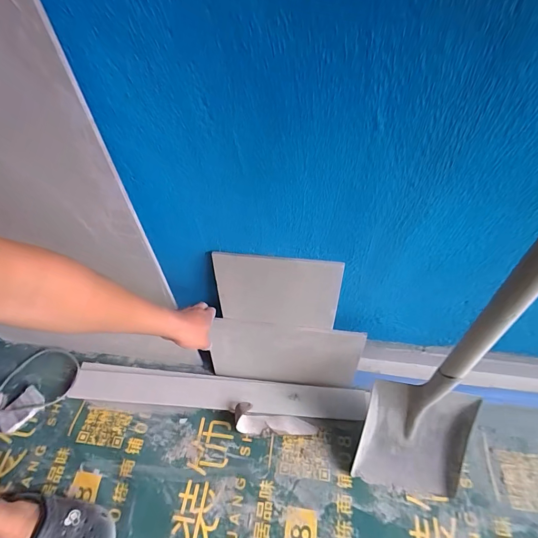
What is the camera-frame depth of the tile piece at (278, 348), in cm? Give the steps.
Edge pixels: (210, 342), (360, 359)
Actual size across the view ≈ 35.4 cm
Size in pixels = sqrt((360 - 210)^2 + (359 - 342)^2) = 151 px
Focal length ≈ 350 px
Distance = focal length * actual size / size in pixels = 350 * 35.4 / 151 = 82.1 cm
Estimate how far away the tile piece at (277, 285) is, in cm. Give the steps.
Edge pixels: (216, 285), (339, 296)
Actual size across the view ≈ 24.2 cm
Size in pixels = sqrt((339 - 216)^2 + (296 - 285)^2) = 123 px
Distance = focal length * actual size / size in pixels = 350 * 24.2 / 123 = 68.9 cm
